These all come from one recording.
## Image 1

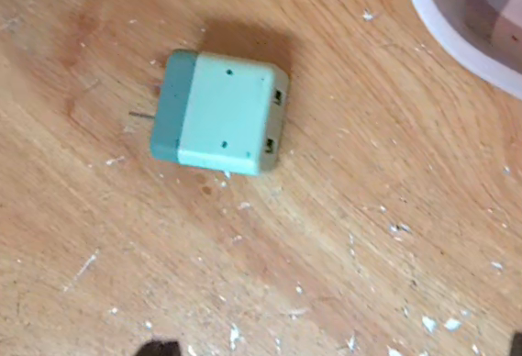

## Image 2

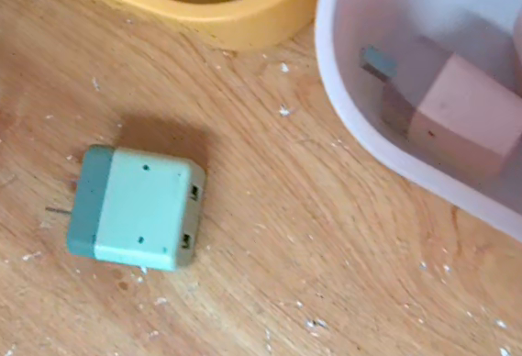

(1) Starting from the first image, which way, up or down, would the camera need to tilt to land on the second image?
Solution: Up.
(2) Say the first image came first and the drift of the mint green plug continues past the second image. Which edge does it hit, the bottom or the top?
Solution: The bottom.
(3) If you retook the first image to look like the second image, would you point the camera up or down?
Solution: Up.
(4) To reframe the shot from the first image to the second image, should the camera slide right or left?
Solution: Right.
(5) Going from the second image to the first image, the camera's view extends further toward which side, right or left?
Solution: Left.
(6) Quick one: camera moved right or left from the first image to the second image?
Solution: Right.
